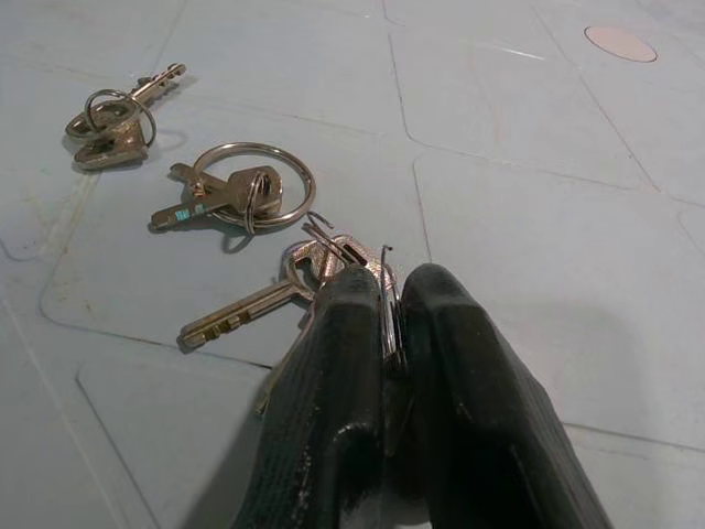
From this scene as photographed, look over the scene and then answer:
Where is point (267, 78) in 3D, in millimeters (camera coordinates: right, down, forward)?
(-36, -74, 189)

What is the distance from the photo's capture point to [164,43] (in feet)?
0.629

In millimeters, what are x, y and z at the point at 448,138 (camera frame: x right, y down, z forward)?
(39, -47, 184)

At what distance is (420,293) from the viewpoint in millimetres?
87

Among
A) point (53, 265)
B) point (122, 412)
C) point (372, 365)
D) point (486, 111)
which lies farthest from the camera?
point (486, 111)

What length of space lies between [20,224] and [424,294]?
0.367 feet

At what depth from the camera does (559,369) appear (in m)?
0.121

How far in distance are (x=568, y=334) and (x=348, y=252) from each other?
0.223 feet

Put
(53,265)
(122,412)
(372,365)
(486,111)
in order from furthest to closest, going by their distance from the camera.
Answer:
(486,111) → (53,265) → (122,412) → (372,365)

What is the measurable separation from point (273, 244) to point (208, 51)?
0.113 metres

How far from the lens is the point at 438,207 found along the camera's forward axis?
15.4cm

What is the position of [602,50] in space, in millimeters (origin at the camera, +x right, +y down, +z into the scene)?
(154, -126, 278)

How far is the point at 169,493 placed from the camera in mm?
87

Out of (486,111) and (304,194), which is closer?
(304,194)

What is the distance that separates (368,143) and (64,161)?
10.2 centimetres

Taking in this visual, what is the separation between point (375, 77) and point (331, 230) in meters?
0.102

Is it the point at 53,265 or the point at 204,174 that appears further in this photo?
the point at 204,174

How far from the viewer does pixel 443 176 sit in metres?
0.166

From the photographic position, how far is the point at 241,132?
0.162 m

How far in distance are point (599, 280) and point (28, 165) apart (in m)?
0.183

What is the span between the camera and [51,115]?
151 mm

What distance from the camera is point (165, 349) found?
0.349 ft

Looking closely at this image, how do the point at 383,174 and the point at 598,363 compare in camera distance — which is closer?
the point at 598,363
